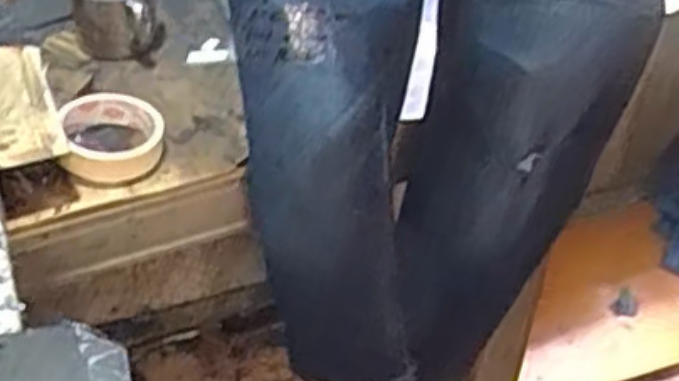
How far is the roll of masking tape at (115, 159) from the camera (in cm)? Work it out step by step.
Edge pixels: (61, 127), (165, 127)
True size ~ 8.6 cm
Size in pixels = 165 - 61 = 104 px
Focal length ~ 970 px
Depth = focal length * true size / size in pixels = 970 * 8.6 / 104 = 80.2 cm
